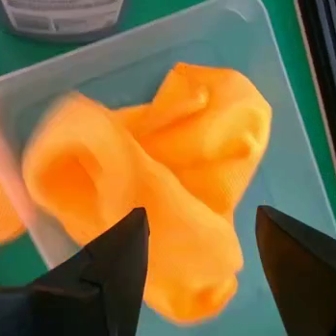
the orange towel at (163,183) left or right of hand:
Left
fingers to the orange towel at (163,183) forward along the gripper's axis:
5.6cm
